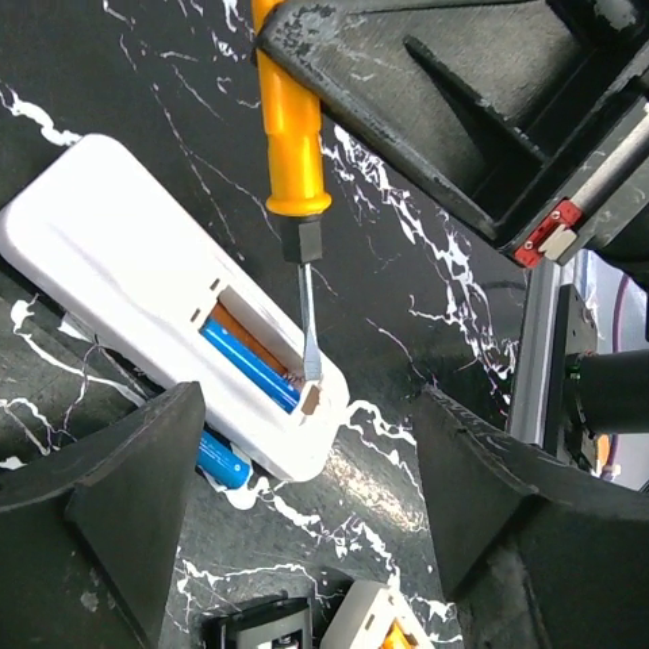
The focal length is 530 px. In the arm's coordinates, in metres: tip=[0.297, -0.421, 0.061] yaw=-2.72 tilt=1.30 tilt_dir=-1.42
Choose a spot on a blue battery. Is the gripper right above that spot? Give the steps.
Blue battery: at (275, 386)
Where the gripper would land: (242, 409)
Offset right in the image: about 0.012 m
Offset up in the image: about 0.009 m
Image right, in the arm's axes = (cos(yaw), sin(yaw)) = (cos(-2.72), sin(-2.72)) = (-0.912, -0.409)
Image up, in the arm's axes = (-sin(yaw), cos(yaw)) = (0.409, -0.912)
Move = offset right * image right + offset up * image up = 0.012 * (-0.912, -0.409) + 0.009 * (0.409, -0.912) = (-0.007, -0.013) m
Target = tip + move = (0.297, -0.421) + (-0.007, -0.013) = (0.290, -0.434) m
Distance to move = sqrt((-0.007)^2 + (-0.013)^2) = 0.015 m
Lined up (within 0.02 m)? 0.015 < 0.02, so yes
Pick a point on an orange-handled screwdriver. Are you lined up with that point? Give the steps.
Orange-handled screwdriver: at (299, 199)
Where the gripper would land: (242, 409)
Offset right in the image: about -0.013 m, after correcting for the viewing angle (in raw pixels, the point is right of the landing spot)
Offset up in the image: about 0.054 m
Image right, in the arm's axes = (cos(yaw), sin(yaw)) = (cos(-2.72), sin(-2.72)) = (-0.912, -0.409)
Image up, in the arm's axes = (-sin(yaw), cos(yaw)) = (0.409, -0.912)
Move = offset right * image right + offset up * image up = -0.013 * (-0.912, -0.409) + 0.054 * (0.409, -0.912) = (0.034, -0.044) m
Target = tip + move = (0.297, -0.421) + (0.034, -0.044) = (0.331, -0.465) m
Distance to move = sqrt(0.034^2 + (-0.044)^2) = 0.056 m
Lined up (within 0.02 m)? 0.056 >= 0.02, so no
